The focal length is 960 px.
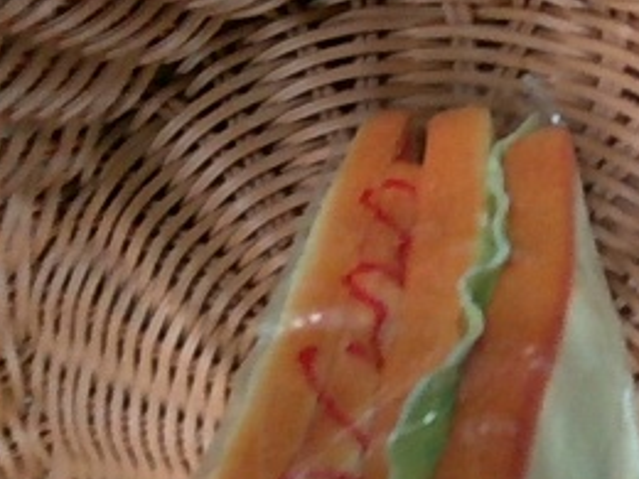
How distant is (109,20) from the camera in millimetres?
198

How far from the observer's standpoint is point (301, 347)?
147 millimetres

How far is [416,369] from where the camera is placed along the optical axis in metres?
0.135

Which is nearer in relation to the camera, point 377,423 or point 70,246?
point 377,423

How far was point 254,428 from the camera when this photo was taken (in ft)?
0.452

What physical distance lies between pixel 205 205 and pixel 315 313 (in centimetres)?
7.8

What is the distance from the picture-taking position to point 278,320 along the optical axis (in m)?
0.155

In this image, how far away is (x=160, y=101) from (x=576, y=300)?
11.5 centimetres

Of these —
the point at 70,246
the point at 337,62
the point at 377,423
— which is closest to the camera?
the point at 377,423

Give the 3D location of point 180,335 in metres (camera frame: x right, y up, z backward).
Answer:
(-0.032, -0.023, -0.234)

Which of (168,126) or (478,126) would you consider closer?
(478,126)

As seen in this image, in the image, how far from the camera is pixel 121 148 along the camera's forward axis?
229mm

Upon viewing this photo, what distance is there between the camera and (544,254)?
149mm

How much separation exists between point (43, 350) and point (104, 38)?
88 millimetres

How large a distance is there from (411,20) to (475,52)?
1.5cm

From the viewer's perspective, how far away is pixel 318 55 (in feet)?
0.671

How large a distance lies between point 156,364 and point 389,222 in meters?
0.099

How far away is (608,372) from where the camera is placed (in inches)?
5.93

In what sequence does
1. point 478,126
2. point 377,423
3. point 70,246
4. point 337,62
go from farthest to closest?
point 70,246 → point 337,62 → point 478,126 → point 377,423

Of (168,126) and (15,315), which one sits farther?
(15,315)

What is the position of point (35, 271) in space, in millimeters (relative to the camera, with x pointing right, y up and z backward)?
(-69, -8, -246)

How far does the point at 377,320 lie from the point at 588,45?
80 millimetres

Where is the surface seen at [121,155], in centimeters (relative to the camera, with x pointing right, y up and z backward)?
(-4.5, 2.0, -22.8)
